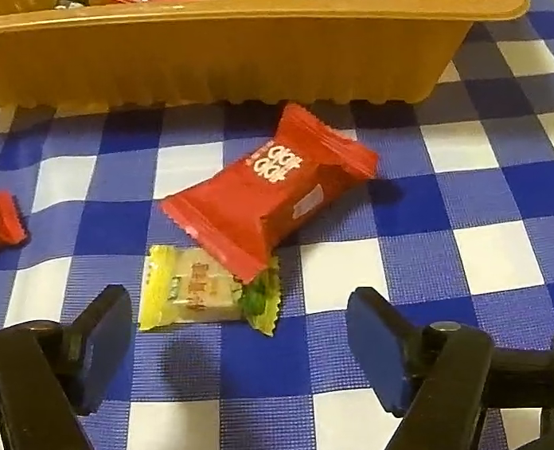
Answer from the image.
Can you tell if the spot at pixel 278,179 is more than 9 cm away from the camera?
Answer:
Yes
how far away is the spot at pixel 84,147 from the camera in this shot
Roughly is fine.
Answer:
25 cm
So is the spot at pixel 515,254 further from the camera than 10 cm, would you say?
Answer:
Yes
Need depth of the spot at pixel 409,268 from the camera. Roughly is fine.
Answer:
20 cm
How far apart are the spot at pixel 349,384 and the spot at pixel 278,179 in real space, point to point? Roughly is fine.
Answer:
7 cm
